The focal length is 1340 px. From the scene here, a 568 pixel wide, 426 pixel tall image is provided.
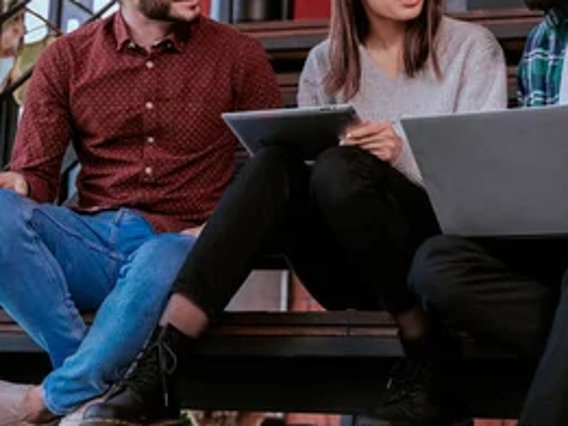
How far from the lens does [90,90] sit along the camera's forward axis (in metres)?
2.59

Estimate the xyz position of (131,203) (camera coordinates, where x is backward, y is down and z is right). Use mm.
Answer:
(-2532, -19, -285)

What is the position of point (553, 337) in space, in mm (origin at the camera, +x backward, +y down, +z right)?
(-1800, 169, 364)

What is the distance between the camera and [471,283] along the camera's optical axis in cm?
198

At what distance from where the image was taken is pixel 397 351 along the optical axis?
2178 mm

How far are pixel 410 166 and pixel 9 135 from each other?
1.74 m

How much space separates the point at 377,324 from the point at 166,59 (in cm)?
74

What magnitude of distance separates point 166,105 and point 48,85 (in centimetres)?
23

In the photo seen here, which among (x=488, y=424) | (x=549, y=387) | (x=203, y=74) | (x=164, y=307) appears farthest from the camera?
(x=488, y=424)

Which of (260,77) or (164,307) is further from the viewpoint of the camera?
(260,77)

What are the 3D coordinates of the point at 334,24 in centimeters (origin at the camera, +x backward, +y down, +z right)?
(-255, -36, 10)

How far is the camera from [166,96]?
2566 mm

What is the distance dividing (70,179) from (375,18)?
2024 millimetres

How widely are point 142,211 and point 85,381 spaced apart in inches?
16.3

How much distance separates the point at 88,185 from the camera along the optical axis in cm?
259

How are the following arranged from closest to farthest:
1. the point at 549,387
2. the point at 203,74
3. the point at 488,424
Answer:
the point at 549,387 < the point at 203,74 < the point at 488,424

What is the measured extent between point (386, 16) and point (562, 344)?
94 centimetres

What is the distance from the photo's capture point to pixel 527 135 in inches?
72.4

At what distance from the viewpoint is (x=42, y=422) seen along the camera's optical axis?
2339 millimetres

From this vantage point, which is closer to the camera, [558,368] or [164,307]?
[558,368]

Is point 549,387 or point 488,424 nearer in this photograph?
point 549,387

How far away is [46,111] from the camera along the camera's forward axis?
2.56m

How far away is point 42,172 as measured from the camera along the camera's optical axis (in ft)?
8.28
